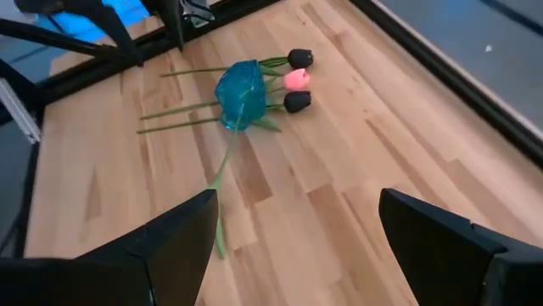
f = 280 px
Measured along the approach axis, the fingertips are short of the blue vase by 33 cm.
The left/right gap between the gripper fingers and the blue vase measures 7 cm to the left.
